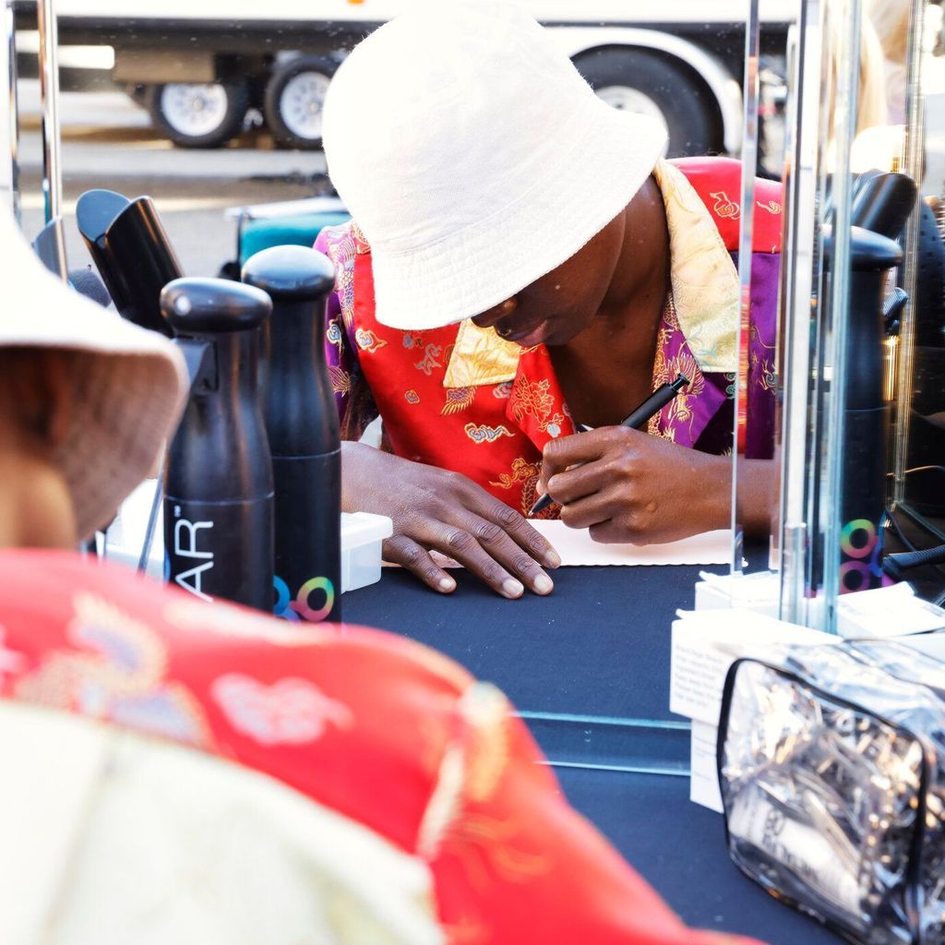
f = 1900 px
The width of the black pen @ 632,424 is 0.01 metres.
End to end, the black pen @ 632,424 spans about 0.14 metres.
